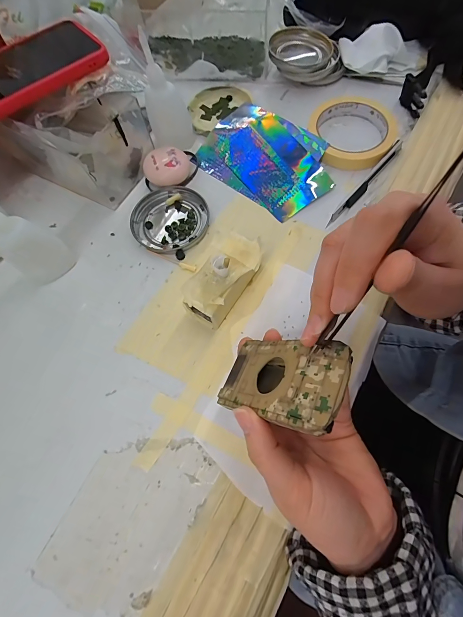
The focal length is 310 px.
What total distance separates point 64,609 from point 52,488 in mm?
77

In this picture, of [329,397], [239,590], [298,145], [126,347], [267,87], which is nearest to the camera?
[329,397]

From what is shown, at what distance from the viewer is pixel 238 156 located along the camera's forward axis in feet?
1.140

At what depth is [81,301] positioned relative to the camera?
1.020ft

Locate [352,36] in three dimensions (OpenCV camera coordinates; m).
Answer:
(0.160, -0.356, 0.383)

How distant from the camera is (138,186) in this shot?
1.156 ft

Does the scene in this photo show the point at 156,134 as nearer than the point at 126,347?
No

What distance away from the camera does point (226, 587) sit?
208 mm

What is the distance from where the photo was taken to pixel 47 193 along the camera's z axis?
36.3 cm

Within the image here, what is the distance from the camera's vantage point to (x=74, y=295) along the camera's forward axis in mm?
314

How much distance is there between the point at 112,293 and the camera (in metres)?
0.310

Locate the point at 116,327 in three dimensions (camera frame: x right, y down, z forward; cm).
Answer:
(-10.4, 1.7, 29.6)

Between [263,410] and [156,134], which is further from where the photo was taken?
[156,134]

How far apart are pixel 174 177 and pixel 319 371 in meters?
0.266

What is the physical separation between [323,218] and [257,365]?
184 millimetres

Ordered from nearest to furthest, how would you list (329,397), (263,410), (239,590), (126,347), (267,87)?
(329,397) → (263,410) → (239,590) → (126,347) → (267,87)

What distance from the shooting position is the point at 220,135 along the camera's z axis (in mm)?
361

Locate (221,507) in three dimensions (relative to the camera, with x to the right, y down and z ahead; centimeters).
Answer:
(-0.6, 14.6, 22.9)

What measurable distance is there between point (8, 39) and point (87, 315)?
0.316m

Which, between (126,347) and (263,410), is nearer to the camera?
(263,410)

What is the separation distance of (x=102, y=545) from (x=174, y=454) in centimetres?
7.6

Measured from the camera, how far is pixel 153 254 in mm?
318

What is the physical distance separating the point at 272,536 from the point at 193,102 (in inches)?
18.00
